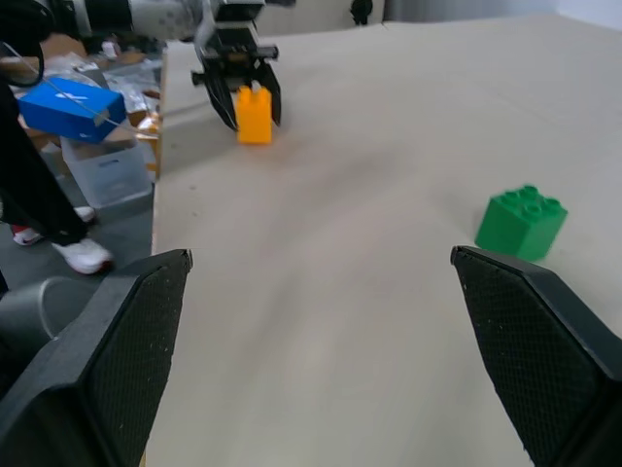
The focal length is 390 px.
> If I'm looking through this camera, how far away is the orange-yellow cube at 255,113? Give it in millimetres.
340 millimetres
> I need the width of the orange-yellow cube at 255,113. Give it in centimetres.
3.2 centimetres
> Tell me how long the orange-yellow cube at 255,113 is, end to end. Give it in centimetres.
4.9 centimetres
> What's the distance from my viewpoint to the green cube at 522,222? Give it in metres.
0.217 metres
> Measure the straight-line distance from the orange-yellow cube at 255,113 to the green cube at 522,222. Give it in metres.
0.230 metres
